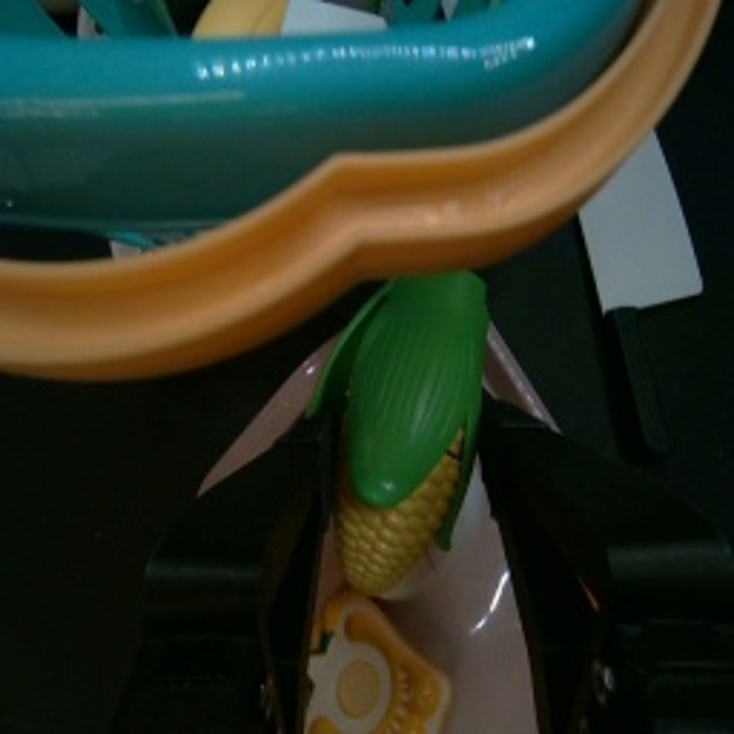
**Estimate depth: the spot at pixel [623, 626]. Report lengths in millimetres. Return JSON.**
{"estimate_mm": 70}

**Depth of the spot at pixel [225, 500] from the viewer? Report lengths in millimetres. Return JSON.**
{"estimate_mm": 92}

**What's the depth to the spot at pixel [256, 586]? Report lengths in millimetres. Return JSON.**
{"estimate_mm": 73}

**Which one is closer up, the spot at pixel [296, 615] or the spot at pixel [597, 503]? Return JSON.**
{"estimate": "spot at pixel [597, 503]"}

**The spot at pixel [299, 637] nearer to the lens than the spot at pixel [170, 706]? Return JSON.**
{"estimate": false}

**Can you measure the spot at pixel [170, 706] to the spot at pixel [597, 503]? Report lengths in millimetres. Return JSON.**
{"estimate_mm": 76}

